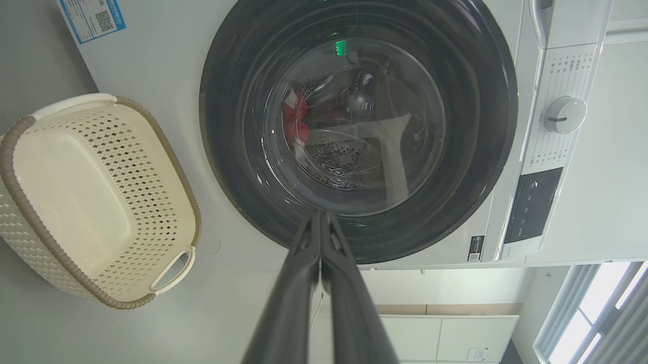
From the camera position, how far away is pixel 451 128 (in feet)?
1.210

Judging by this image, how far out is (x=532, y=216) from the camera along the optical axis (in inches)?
16.42

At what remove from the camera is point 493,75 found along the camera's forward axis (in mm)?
307

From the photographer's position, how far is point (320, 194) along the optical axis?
481 millimetres

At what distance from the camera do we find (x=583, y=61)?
29.4 centimetres

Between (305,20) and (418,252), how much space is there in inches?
17.25

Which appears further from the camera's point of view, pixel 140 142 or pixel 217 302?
pixel 217 302

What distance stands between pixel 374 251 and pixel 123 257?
1.538 ft

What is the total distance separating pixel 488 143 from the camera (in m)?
0.343

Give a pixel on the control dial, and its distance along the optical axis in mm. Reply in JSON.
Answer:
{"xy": [565, 115], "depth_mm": 319}

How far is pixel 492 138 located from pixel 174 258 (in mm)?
555

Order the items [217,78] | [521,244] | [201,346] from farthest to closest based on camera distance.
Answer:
[201,346] → [521,244] → [217,78]

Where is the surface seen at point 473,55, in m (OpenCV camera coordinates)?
(0.193, -0.184, 0.304)

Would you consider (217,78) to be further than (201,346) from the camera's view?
No

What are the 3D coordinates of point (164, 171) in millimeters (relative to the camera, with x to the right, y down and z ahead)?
(-271, -47, 418)

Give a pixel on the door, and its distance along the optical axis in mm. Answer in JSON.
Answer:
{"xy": [354, 127], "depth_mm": 438}

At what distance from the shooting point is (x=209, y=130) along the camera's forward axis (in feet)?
1.194

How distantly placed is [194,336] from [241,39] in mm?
692

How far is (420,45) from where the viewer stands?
1.074 ft
